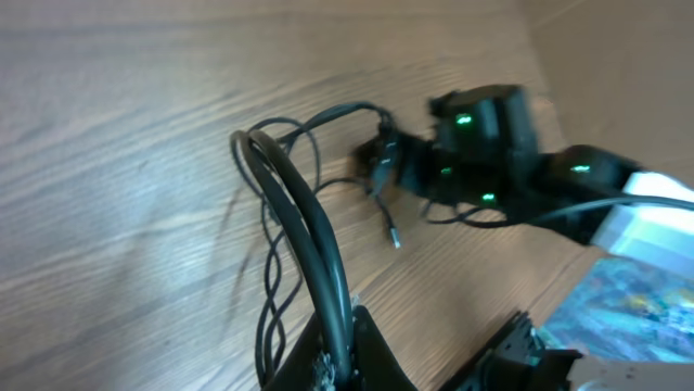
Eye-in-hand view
What's the distance from my viewpoint to the spot at (235, 299)?
1) 115.6cm
2) 22.4cm
3) 38.7cm
4) 66.9cm
=> 3) 38.7cm
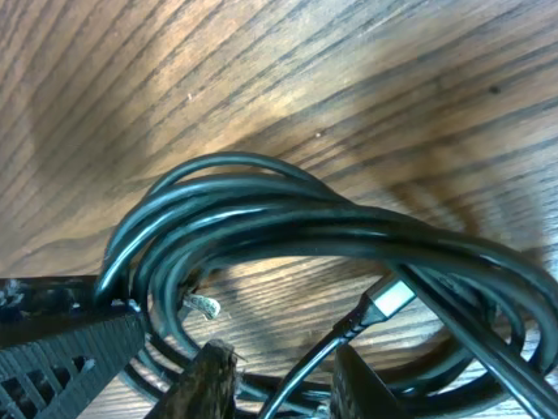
What's the distance from my viewpoint to the spot at (339, 204)?
1) 20.0cm
2) 10.3cm
=> 2) 10.3cm
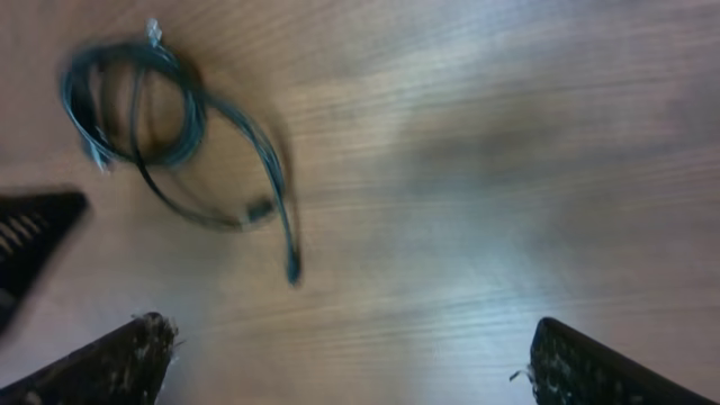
What's the distance from my viewpoint to the spot at (478, 51)?
1) 7.0cm
2) 20.9cm
3) 14.5cm
4) 10.1cm
=> 2) 20.9cm
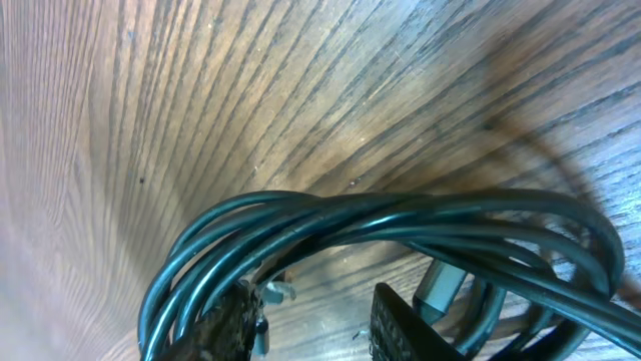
What's the distance from my viewpoint to the spot at (73, 132)?
1) 33.3cm
2) 49.9cm
3) 22.2cm
=> 3) 22.2cm
